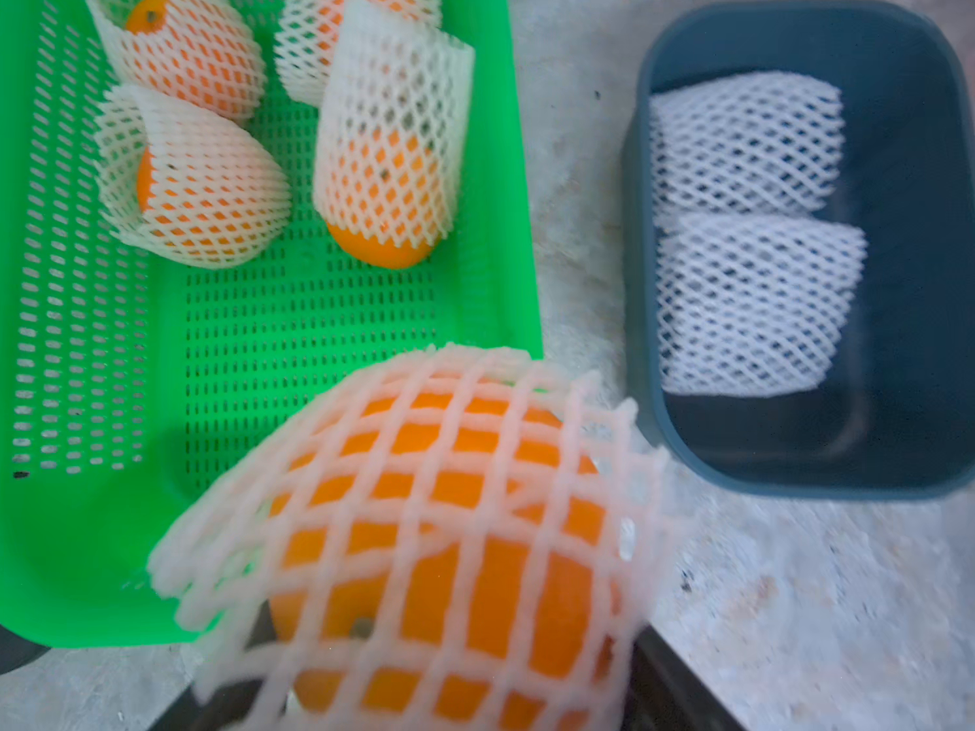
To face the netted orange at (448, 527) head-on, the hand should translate 0.0 inches to the left and 1.3 inches up.
